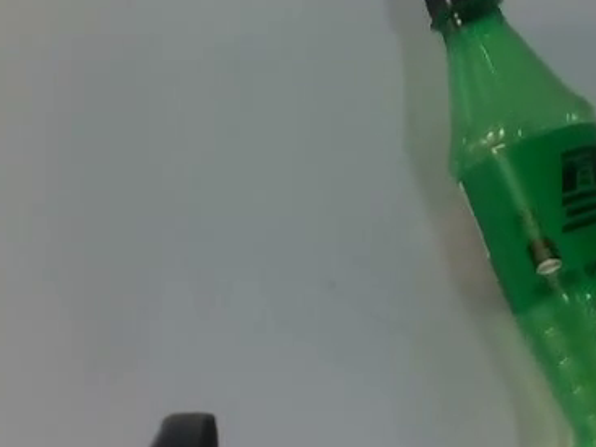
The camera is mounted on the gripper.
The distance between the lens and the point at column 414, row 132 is 0.443 m.
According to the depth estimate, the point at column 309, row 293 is 0.412 m from the camera.
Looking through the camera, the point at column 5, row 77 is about 0.411 m away.
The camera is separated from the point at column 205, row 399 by 0.391 m.
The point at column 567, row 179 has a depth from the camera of 0.383 m.
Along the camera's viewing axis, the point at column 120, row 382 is 0.385 m out.
